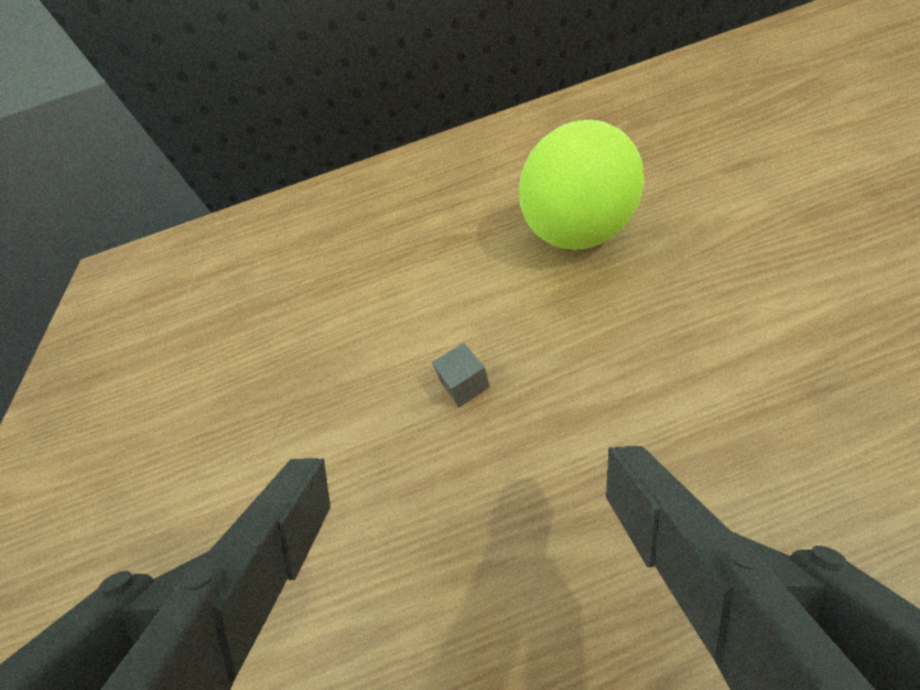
Distance from the fingertips to the block: 68 mm.
In the pointing direction, the distance still to close between the jaws and the ball is 98 mm.
With respect to the gripper tips, the lateral displacement of the ball is 57 mm to the right.
To line up with the spot at (442, 178), the gripper must shift left.
